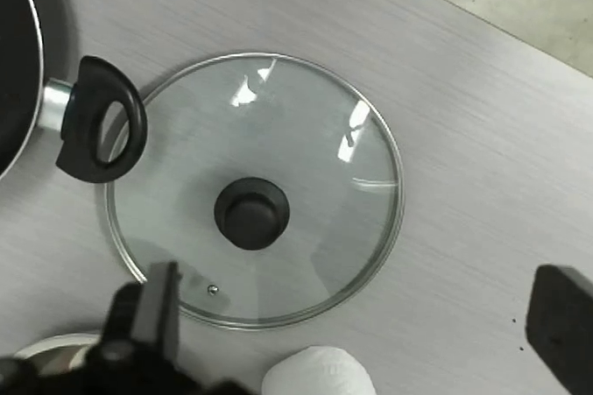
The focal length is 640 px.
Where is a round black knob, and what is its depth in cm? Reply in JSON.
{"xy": [250, 207], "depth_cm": 48.6}
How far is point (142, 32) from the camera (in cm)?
49.7
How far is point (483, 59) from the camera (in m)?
0.492
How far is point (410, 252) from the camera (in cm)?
55.6
